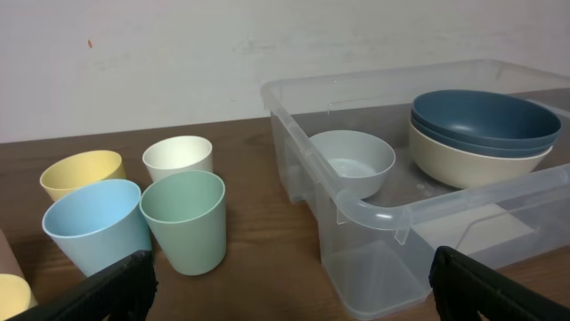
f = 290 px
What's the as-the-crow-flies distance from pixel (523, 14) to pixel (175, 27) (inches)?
I get 27.1 in.
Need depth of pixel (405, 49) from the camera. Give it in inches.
Estimated at 23.1 in.
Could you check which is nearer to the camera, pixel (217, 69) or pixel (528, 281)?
The closer one is pixel (528, 281).
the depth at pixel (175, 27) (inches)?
19.8 in, roughly.
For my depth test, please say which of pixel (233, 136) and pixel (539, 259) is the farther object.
Pixel (233, 136), it's more distant.
